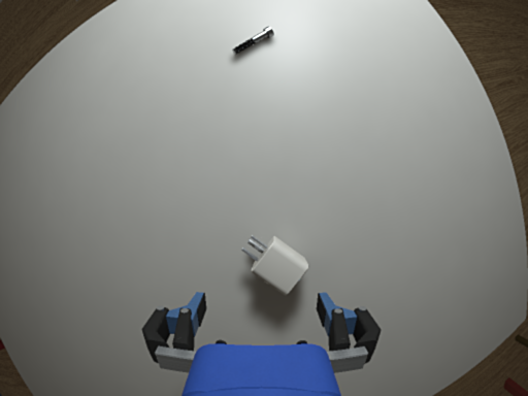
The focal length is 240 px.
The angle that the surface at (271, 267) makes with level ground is 0°.
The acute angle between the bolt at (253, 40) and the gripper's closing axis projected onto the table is 36°.
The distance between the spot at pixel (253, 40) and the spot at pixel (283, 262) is 212 mm.
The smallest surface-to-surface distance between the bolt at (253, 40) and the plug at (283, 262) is 177 mm.
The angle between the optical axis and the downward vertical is 3°.
